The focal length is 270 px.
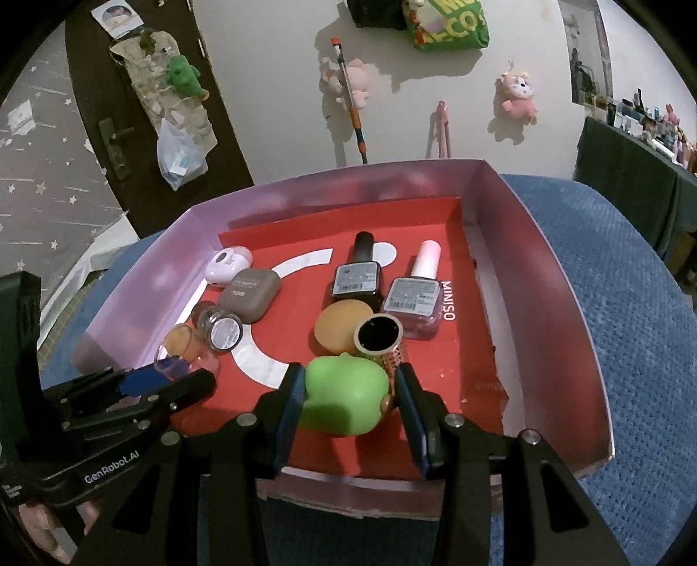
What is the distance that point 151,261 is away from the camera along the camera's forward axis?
0.217 meters

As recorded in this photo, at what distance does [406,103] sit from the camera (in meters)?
0.935

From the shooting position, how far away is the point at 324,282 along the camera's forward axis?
0.217 meters

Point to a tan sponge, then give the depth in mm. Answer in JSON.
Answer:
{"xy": [342, 327], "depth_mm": 158}

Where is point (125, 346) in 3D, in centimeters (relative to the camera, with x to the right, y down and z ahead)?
(-21.0, 4.1, 18.3)

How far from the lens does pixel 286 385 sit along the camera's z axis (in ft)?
0.316

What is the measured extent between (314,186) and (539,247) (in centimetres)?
19.2

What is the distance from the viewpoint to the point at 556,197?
0.801 feet

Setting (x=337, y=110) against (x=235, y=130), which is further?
(x=235, y=130)

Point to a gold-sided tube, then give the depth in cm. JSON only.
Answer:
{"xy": [378, 338], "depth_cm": 14.1}

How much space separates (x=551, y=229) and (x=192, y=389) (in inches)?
13.04

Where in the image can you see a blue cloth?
[632,305]

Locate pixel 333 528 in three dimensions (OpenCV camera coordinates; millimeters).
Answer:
(-7, 110, 96)

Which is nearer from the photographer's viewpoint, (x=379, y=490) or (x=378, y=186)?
(x=379, y=490)

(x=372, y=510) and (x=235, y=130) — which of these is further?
(x=235, y=130)

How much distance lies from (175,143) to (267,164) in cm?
64.0

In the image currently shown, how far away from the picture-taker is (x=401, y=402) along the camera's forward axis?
10.0 centimetres

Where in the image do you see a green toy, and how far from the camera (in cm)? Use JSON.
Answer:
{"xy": [344, 401], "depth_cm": 10.2}

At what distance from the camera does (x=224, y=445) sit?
61mm

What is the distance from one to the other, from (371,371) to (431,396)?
1.16 inches

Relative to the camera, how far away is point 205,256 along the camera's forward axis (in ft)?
0.964
